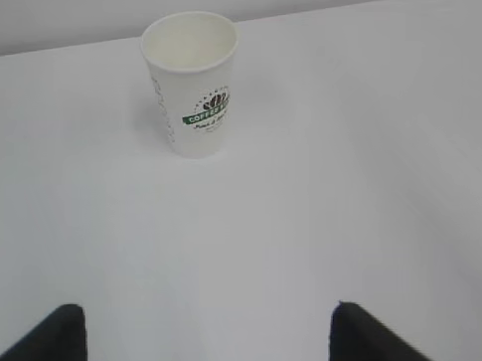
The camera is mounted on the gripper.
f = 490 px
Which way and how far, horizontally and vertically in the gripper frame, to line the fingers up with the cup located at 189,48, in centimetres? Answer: 1.4 centimetres to the left / 5.0 centimetres up
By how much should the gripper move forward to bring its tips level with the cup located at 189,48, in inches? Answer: 15.8 inches
